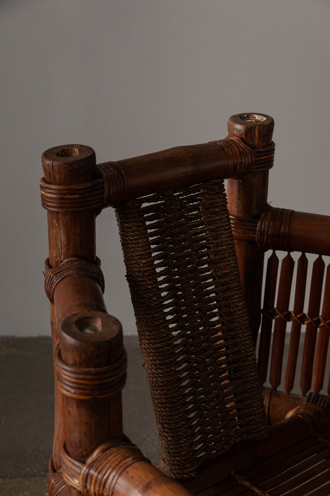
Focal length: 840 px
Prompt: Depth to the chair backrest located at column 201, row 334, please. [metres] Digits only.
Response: 1.33

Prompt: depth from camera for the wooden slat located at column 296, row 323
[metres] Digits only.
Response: 1.48

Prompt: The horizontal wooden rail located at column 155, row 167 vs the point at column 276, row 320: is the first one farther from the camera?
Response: No.

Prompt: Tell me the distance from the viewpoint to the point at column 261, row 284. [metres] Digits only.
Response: 1.51

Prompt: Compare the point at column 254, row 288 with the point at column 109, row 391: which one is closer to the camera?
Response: point at column 109, row 391

